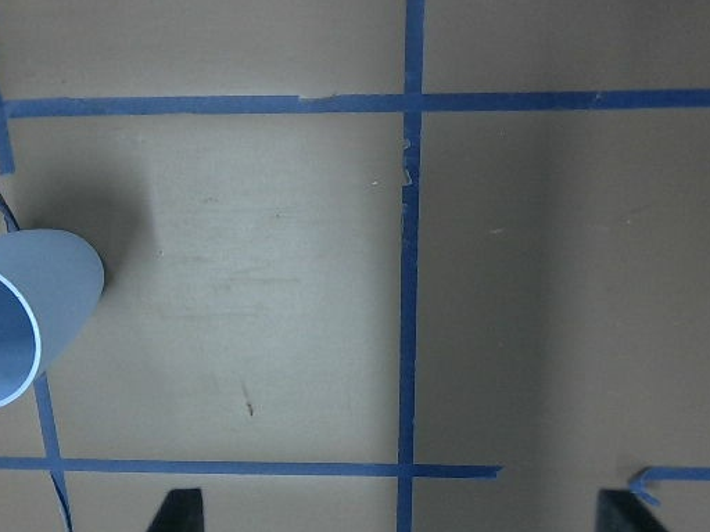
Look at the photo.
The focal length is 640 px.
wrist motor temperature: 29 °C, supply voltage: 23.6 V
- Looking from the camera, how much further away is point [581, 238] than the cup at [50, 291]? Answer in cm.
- 6.2 centimeters
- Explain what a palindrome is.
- A palindrome is a word or phrase that reads the same forwards and backwards, such as "level".
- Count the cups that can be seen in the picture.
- There is one cup.
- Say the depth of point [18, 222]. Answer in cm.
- 38.8 centimeters
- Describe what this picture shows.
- A light blue cup lies on its side at the left of a scuffed, greyish surface marked with a grid of blue lines, with two dark gripper tips at the bottom edge.
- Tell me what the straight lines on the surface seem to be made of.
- They seem to be made of blue adhesive tape.
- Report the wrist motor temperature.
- 29 °C
